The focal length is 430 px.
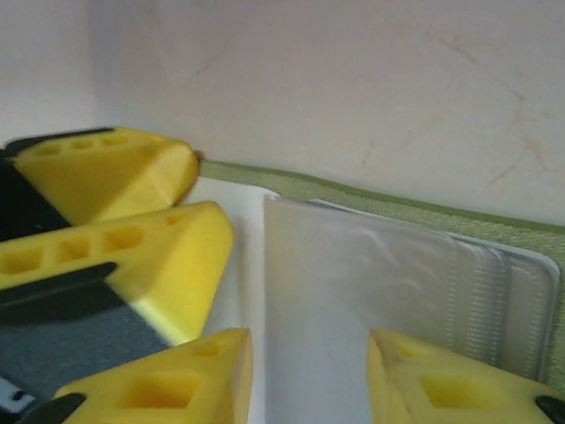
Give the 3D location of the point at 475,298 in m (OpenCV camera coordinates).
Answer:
(0.042, 0.019, 0.092)

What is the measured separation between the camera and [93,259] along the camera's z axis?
0.106 m

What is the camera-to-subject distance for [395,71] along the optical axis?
0.099 meters

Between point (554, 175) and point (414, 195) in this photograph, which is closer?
point (554, 175)

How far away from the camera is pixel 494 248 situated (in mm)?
87

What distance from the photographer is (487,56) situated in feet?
0.270

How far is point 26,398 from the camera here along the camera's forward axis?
11.0 centimetres

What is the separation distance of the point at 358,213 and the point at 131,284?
2.30 inches

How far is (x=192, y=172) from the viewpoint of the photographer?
172 mm

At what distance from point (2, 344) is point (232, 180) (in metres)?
0.084

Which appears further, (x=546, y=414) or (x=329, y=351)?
(x=329, y=351)

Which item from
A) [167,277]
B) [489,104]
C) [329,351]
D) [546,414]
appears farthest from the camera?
[329,351]

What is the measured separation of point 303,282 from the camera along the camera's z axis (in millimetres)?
135

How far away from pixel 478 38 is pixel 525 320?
58 millimetres

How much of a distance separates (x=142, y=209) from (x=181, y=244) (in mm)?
67

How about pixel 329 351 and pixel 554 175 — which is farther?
pixel 329 351

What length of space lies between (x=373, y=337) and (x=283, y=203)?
60 millimetres

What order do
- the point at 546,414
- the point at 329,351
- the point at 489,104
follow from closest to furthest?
the point at 546,414 < the point at 489,104 < the point at 329,351

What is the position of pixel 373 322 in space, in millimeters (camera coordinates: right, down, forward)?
(24, 30, 115)

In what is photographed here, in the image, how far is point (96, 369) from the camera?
0.107 metres

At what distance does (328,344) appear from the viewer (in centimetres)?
13.0

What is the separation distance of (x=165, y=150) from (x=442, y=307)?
114 mm

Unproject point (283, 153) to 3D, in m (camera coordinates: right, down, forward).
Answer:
(0.000, -0.018, 0.133)
